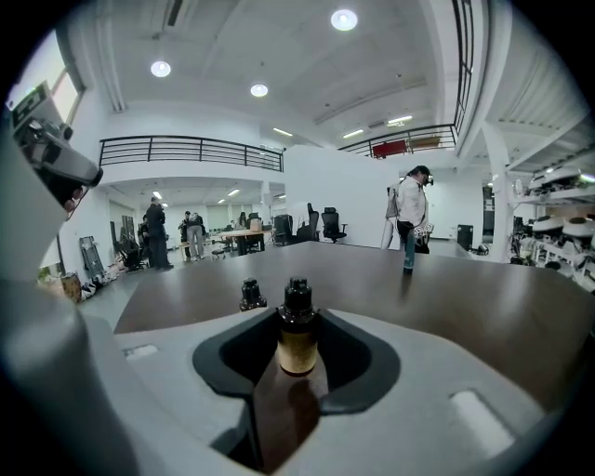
Work out which of the small black-capped bottle near (252, 296) and the spot at (416, 172) is closer to the camera.

small black-capped bottle near (252, 296)

Of the spot at (178, 204) and the spot at (327, 234), which sits deeper in the scene?

spot at (178, 204)

depth of the spot at (377, 271)
In m, please. Leave out the unit.

0.33

